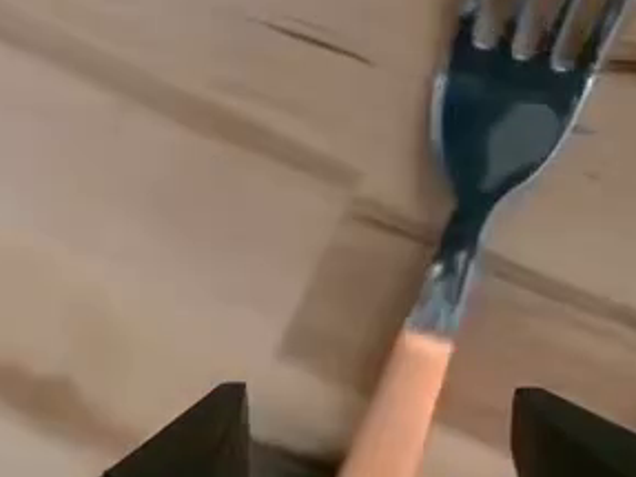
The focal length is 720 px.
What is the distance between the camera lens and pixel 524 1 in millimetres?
113

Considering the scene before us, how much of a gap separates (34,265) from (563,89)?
0.108m

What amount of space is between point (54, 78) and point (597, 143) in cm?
9.6

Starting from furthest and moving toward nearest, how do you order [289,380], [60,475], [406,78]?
[60,475] > [289,380] > [406,78]

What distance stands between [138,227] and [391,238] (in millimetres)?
50

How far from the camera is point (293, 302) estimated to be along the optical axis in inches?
5.63

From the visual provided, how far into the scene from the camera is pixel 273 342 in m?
0.147

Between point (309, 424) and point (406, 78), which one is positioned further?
point (309, 424)

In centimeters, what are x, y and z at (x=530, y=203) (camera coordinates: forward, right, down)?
(12.7, 3.8, -0.6)

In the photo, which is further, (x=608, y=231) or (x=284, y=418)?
(x=284, y=418)

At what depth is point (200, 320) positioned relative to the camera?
148mm

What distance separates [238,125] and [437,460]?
82mm

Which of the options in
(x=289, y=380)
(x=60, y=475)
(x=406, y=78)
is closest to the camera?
(x=406, y=78)

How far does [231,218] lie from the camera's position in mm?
138

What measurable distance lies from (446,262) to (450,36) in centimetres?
4.0

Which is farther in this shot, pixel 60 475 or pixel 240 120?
pixel 60 475

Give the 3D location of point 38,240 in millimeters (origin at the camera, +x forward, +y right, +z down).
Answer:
(147, -57, 1)

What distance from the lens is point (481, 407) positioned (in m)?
0.145

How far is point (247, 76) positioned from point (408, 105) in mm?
28

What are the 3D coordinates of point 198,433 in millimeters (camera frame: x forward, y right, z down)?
(84, -14, 23)

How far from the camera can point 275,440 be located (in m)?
0.158

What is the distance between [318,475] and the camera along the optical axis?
160 mm

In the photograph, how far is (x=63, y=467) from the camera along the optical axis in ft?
0.565
